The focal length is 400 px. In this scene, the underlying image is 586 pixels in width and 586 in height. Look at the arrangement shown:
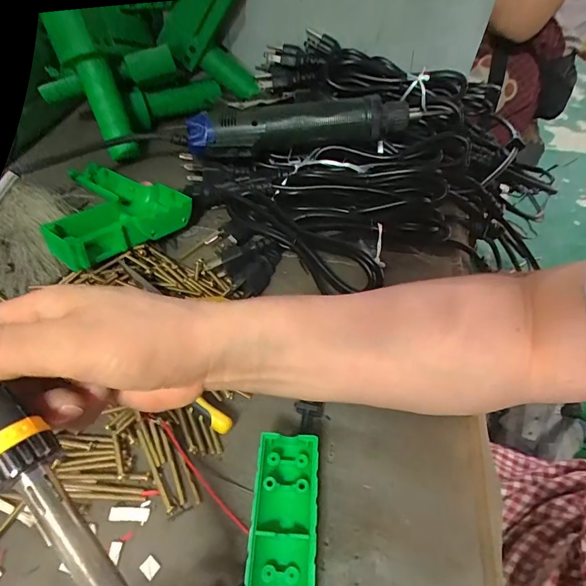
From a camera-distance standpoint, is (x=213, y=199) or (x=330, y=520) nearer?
(x=330, y=520)

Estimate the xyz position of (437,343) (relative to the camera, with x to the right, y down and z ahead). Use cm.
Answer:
(8.2, 2.9, 22.9)

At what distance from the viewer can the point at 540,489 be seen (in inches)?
13.52

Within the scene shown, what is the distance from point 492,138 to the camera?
1.617 ft

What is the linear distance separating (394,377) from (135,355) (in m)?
0.139

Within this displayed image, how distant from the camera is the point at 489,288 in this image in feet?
0.793

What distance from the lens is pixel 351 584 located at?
21.6 cm

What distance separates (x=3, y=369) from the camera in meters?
0.142

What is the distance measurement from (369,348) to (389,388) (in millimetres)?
31

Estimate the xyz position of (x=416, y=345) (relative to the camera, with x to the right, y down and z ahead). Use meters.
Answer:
(0.069, 0.029, 0.226)

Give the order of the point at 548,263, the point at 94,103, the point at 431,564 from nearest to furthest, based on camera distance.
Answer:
the point at 431,564 < the point at 94,103 < the point at 548,263

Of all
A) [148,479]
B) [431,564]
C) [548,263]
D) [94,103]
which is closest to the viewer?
[431,564]

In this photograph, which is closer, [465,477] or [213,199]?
[465,477]

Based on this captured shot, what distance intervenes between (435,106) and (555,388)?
333 mm

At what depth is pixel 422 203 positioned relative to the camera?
0.394 metres

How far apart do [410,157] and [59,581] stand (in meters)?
0.431

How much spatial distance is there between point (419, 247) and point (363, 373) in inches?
7.76

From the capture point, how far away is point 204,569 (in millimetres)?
220

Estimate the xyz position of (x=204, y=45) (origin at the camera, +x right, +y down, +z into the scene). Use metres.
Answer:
(-0.105, -0.291, 0.475)

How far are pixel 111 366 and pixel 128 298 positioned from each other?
30 mm

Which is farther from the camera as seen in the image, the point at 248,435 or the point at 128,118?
the point at 128,118

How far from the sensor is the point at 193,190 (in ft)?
1.297

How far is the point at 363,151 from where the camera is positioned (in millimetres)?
415
